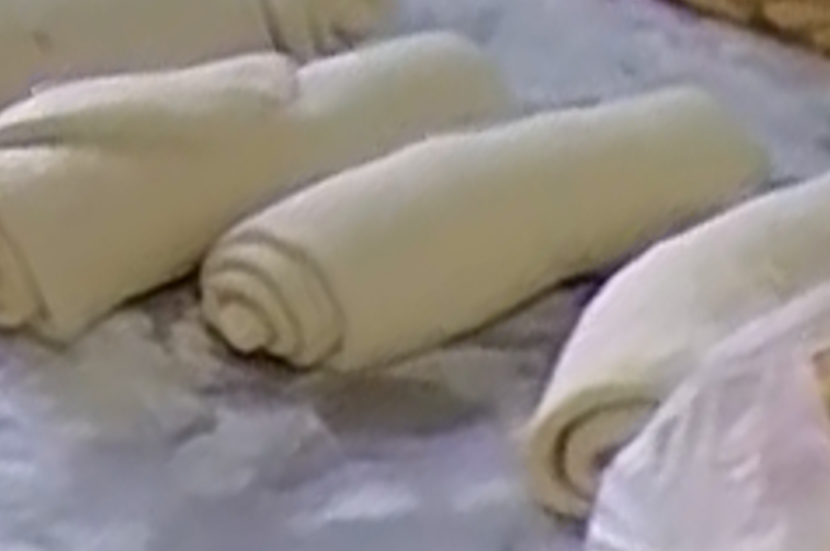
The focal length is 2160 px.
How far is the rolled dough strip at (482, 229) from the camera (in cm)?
65.8
